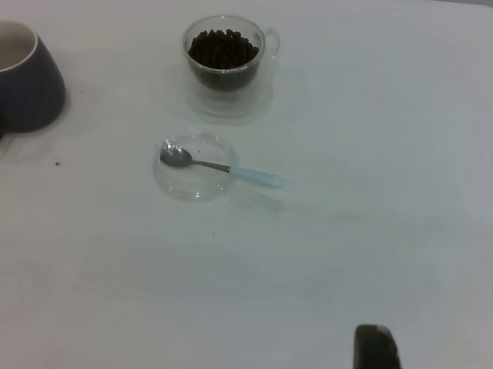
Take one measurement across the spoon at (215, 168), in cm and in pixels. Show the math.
Real size ≈ 13.0 cm
Edge pixels: (159, 151), (278, 187)
Size in pixels = sqrt((278 - 159)^2 + (187 - 151)^2) = 124 px
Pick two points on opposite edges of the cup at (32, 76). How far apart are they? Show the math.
Real size ≈ 10.1 cm
Edge pixels: (32, 30), (32, 130)
Size in pixels = 130 - 30 = 100 px
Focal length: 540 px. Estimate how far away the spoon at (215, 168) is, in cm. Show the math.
Distance from the camera = focal length * real size / size in pixels = 540 * 13.0 / 124 = 56.6 cm
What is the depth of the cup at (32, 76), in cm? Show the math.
Distance from the camera = focal length * real size / size in pixels = 540 * 10.1 / 100 = 54.5 cm
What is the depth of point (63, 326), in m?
0.467
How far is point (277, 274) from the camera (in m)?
0.502
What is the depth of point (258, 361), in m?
0.459
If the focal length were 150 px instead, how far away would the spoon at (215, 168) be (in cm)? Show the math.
Distance from the camera = focal length * real size / size in pixels = 150 * 13.0 / 124 = 15.7 cm
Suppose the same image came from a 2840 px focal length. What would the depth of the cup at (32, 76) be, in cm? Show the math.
Distance from the camera = focal length * real size / size in pixels = 2840 * 10.1 / 100 = 286.8 cm
